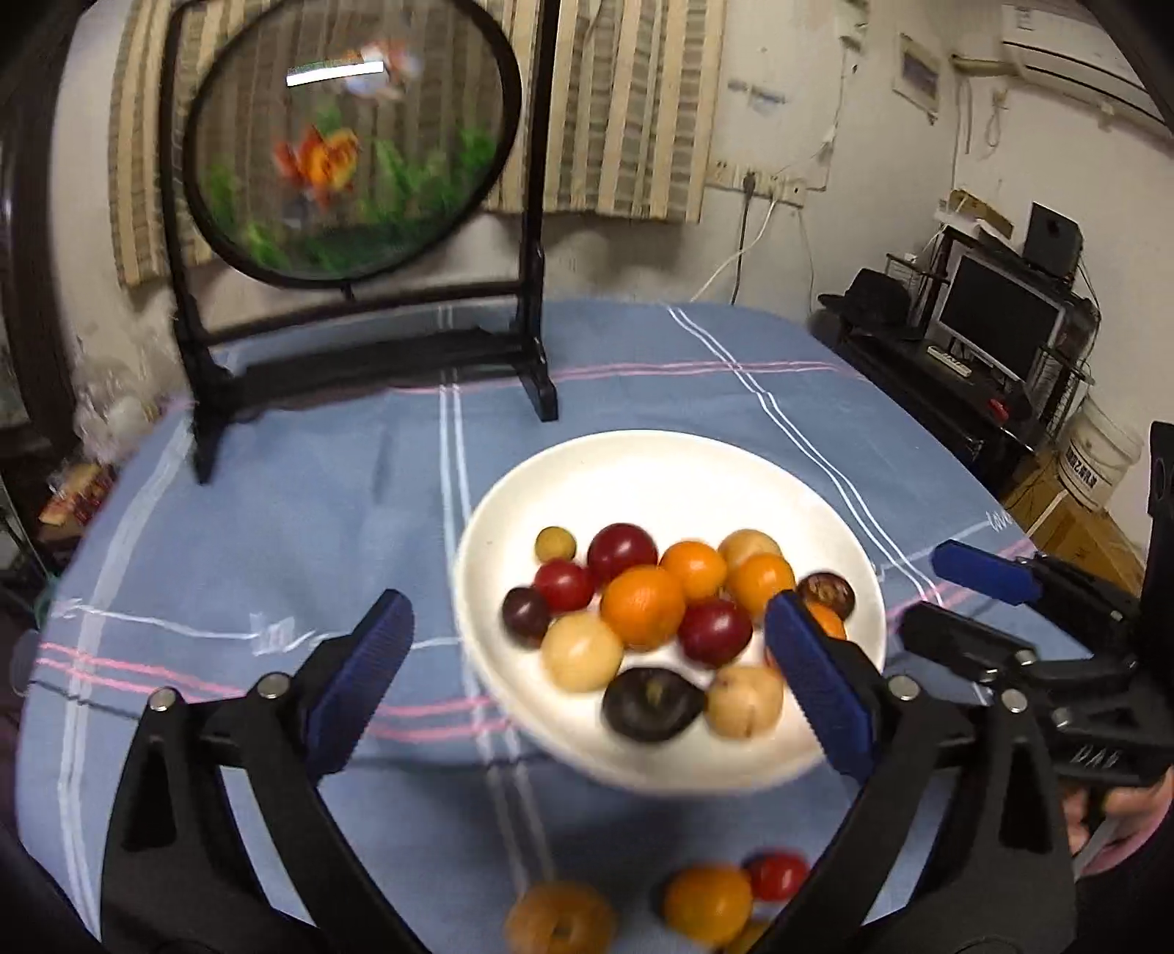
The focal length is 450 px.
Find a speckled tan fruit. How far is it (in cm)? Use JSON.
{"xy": [743, 700], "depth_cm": 17.8}
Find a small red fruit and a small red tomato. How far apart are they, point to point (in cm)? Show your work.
Small red fruit: pixel (621, 548), depth ~ 23.8 cm
Small red tomato: pixel (564, 584), depth ~ 22.6 cm
Difference across the image ~ 3.4 cm
Depth difference = 23.8 - 22.6 = 1.2 cm
Distance = sqrt(difference across the image**2 + depth difference**2) = sqrt(3.4**2 + 1.2**2) = 3.6 cm
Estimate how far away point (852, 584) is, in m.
0.248
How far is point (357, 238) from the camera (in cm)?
31.2
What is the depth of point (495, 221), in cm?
89.9
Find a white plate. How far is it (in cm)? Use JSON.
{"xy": [679, 485], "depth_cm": 32.4}
